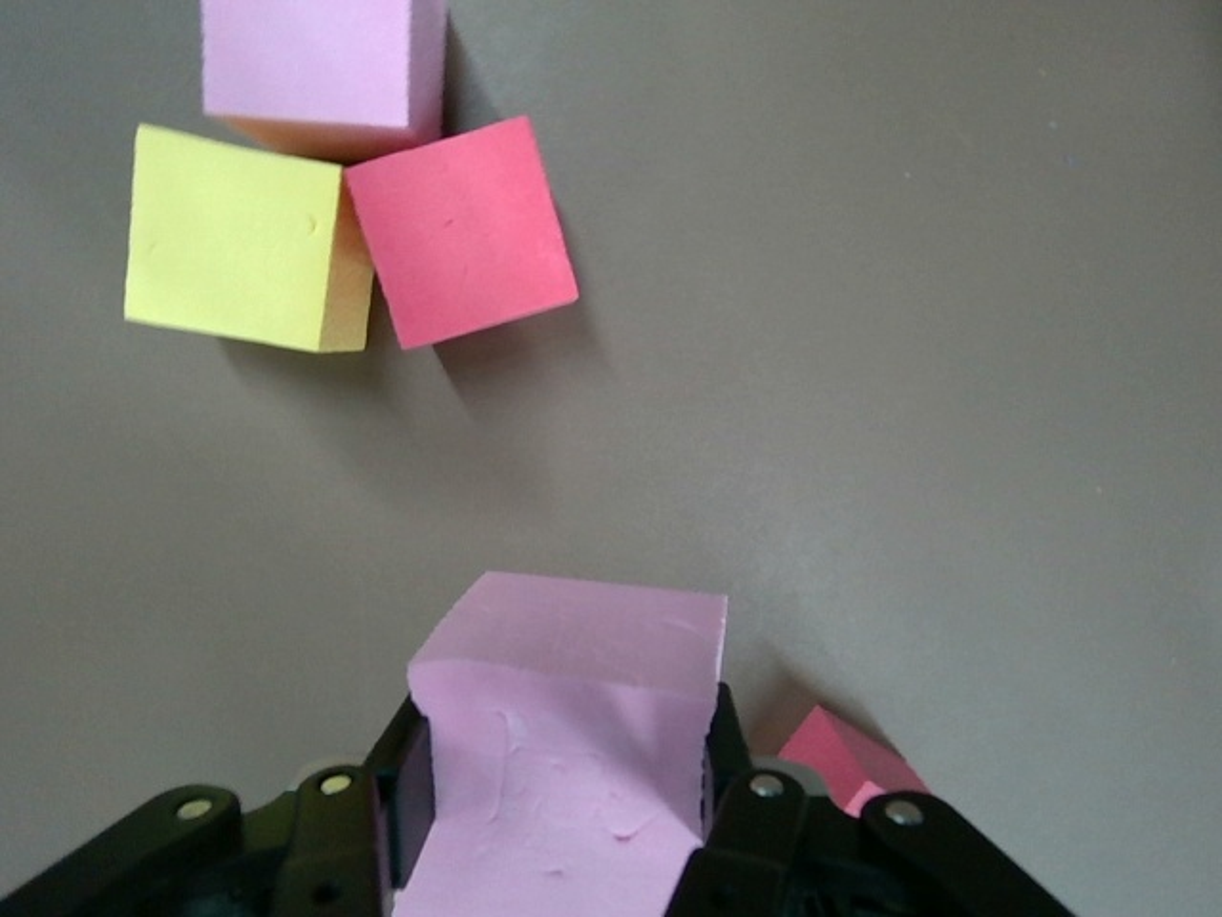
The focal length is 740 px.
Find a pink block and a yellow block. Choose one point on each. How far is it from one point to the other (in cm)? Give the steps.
Pink block: pixel (461, 224), depth ≈ 23.8 cm
Yellow block: pixel (249, 247), depth ≈ 23.4 cm
Offset across the image ≈ 6.7 cm
Depth offset = 23.8 - 23.4 = 0.4 cm
Total distance = sqrt(offset across the image^2 + depth offset^2) = sqrt(6.7^2 + 0.4^2) = 6.7 cm
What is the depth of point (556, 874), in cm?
13.9
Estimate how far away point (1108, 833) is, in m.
0.376
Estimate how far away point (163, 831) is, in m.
0.101
